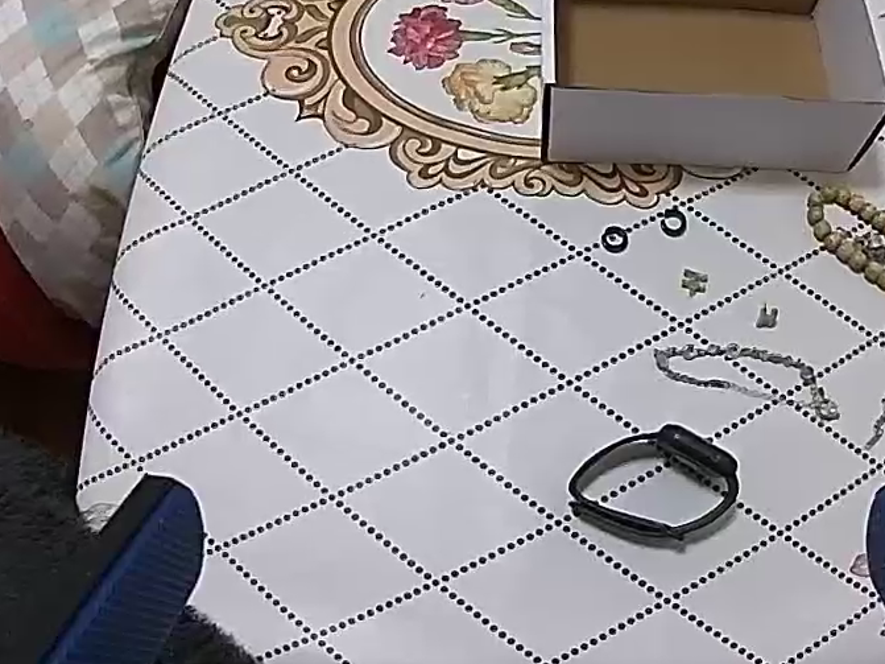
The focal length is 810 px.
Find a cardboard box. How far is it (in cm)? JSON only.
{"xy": [723, 48], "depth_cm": 46.5}
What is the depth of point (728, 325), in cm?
39.7
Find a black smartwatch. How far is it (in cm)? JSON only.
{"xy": [679, 446], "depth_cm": 36.4}
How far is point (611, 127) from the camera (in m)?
0.40
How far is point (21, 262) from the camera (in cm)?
48.4
